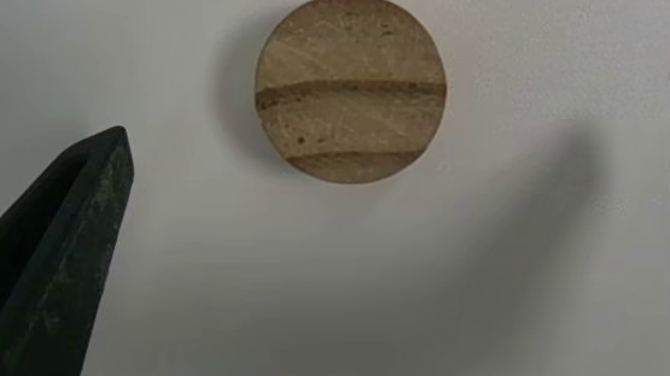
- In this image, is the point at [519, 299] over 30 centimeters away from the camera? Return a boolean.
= false
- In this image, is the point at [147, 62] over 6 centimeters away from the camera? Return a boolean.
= true
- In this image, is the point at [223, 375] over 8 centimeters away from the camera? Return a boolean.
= true
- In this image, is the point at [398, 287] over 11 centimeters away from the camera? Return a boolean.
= true
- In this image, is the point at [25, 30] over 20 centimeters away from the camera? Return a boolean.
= false
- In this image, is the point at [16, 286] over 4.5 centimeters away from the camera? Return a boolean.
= true
